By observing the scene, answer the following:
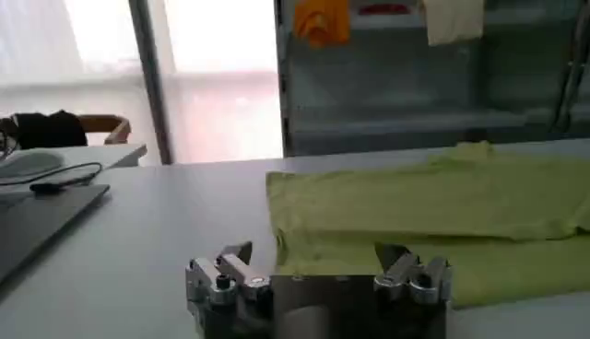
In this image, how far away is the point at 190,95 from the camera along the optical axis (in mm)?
1638

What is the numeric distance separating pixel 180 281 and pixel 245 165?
0.31 metres

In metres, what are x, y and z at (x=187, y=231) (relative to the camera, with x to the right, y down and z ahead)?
(-0.122, 0.066, 0.342)

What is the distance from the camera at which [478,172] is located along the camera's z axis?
1.516ft

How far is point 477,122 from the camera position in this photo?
1.13 metres

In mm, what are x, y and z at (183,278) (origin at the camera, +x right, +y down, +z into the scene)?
(-99, 93, 267)

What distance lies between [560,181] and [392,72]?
1.11 metres

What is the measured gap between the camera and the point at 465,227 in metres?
0.32

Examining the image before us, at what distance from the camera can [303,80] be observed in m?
1.41

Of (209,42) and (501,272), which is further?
(209,42)

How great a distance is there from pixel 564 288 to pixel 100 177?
63.6 centimetres

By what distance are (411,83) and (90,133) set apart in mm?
1623

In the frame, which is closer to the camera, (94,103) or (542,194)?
(542,194)

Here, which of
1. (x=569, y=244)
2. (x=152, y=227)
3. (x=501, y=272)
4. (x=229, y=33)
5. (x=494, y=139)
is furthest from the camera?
(x=229, y=33)

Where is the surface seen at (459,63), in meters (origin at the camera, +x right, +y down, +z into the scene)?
(0.766, -0.516, 1.415)

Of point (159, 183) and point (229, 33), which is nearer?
point (159, 183)

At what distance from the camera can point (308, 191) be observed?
16.96 inches

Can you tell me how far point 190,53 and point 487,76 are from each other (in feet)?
4.78

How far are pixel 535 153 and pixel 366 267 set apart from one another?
1.532 feet

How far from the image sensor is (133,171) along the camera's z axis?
1.813 feet

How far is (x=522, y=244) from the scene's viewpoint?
0.29 meters

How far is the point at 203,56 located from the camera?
1.57m

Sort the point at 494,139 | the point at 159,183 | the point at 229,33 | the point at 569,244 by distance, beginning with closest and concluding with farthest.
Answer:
the point at 569,244 < the point at 159,183 < the point at 494,139 < the point at 229,33
